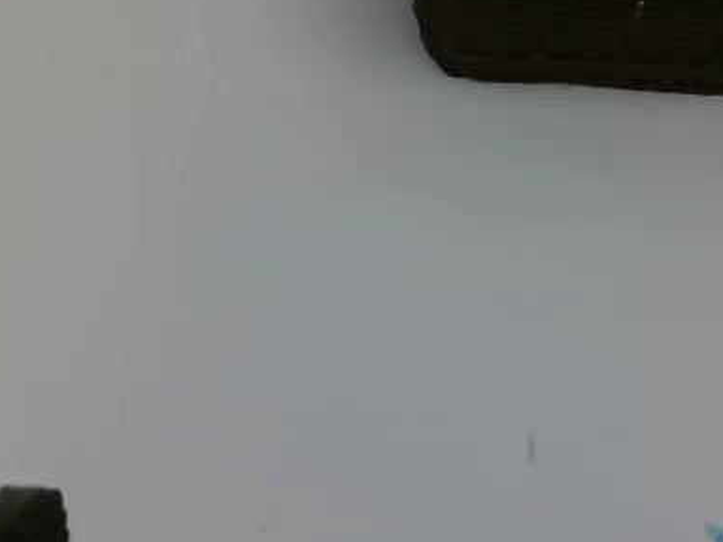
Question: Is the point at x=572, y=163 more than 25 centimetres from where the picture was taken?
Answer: Yes.

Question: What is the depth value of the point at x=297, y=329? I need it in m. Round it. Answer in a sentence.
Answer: From where the picture was taken, the point at x=297, y=329 is about 0.46 metres away.

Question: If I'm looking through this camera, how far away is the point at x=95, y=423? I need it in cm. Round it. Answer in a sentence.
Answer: The range from the camera to the point at x=95, y=423 is 43 centimetres.

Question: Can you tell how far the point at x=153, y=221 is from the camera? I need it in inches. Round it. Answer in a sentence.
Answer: Seen from the camera, the point at x=153, y=221 lies at a depth of 19 inches.

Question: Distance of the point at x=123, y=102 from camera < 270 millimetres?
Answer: No.

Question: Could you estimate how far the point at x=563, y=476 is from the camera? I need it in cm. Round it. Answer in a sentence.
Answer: From where the picture was taken, the point at x=563, y=476 is about 42 centimetres away.

